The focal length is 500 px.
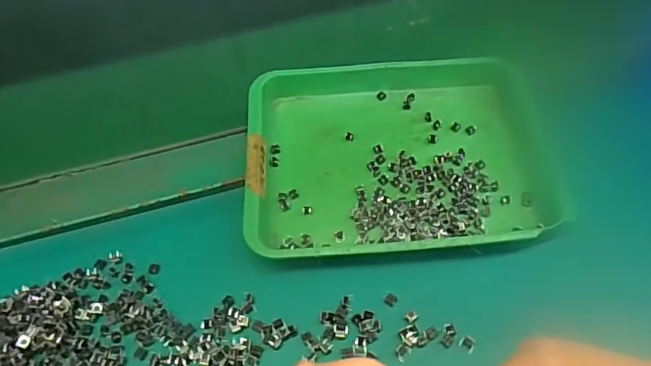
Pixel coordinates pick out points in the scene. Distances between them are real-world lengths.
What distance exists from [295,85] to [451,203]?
0.532 ft

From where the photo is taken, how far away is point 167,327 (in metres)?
0.31

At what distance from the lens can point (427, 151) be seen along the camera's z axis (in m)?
0.38

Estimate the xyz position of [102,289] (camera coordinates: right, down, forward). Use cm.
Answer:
(-14.9, 7.1, 33.3)

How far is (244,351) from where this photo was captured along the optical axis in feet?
0.98

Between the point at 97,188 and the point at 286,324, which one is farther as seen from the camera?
the point at 97,188

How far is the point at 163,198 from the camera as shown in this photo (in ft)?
1.23

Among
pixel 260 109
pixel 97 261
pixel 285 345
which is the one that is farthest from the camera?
pixel 260 109

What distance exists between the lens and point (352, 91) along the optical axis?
41.7cm

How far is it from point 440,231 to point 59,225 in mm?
272

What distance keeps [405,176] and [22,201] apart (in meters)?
0.29

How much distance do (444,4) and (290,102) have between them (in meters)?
0.22

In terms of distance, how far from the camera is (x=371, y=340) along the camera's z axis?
29.9cm

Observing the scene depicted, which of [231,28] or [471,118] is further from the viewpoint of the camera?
[231,28]

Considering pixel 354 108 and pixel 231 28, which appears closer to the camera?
pixel 354 108

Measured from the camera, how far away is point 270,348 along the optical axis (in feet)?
0.98

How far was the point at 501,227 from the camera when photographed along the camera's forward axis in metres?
0.34

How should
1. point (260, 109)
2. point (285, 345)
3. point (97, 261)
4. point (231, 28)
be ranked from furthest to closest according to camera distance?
point (231, 28) → point (260, 109) → point (97, 261) → point (285, 345)

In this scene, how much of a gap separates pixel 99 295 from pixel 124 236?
47mm

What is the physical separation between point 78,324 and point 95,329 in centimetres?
1.2

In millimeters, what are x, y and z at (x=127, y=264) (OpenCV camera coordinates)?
(-136, 56, 345)

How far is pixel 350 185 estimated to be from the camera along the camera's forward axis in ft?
1.21

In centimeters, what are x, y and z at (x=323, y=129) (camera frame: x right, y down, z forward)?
(-0.1, -4.2, 39.8)
